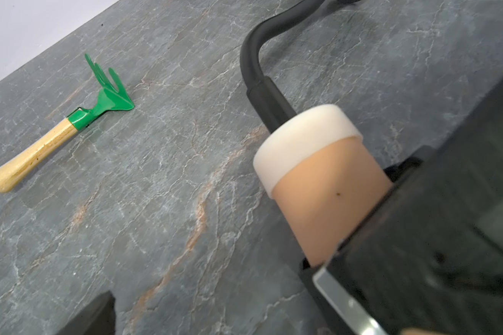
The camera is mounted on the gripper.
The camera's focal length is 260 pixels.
[request] Find the gripper-frame vertical offset from the pointing axis to the green toy rake located at x=114, y=100.
[reply] 1.8 cm up
[request] What left-right shift would put the TCP in line with the green toy rake located at x=114, y=100?
[reply] 11.4 cm to the left
